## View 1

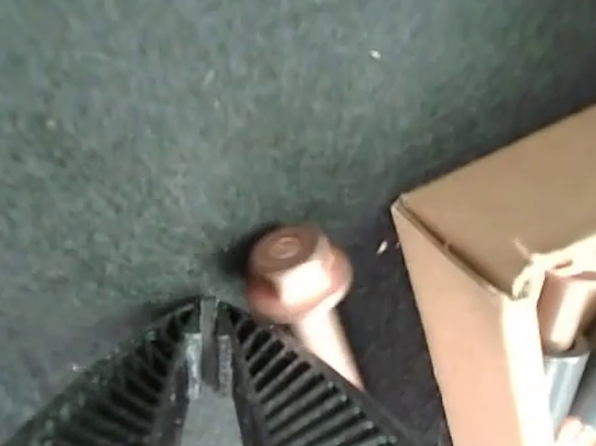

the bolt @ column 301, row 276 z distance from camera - 12.8 cm.
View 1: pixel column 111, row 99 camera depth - 11.6 cm.
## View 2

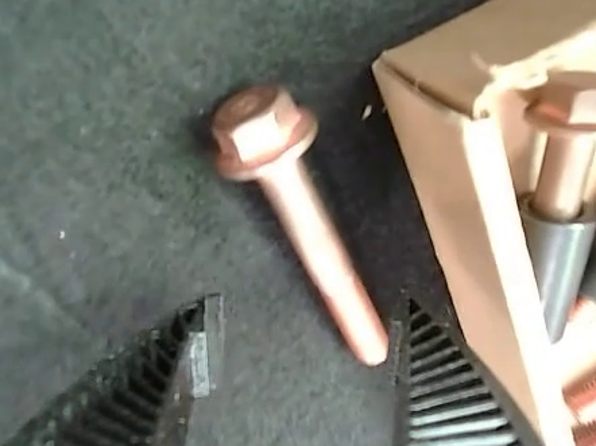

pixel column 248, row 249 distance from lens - 14.8 cm.
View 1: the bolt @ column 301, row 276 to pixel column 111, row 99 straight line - 5.2 cm.
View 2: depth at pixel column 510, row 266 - 11.7 cm.
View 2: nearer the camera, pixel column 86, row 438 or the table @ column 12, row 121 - Pixel column 86, row 438.
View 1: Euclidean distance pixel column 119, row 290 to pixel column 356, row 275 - 5.8 cm.
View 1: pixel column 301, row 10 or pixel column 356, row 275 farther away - Pixel column 356, row 275.
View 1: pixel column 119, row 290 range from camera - 13.2 cm.
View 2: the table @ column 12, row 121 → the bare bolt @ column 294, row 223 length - 6.2 cm.
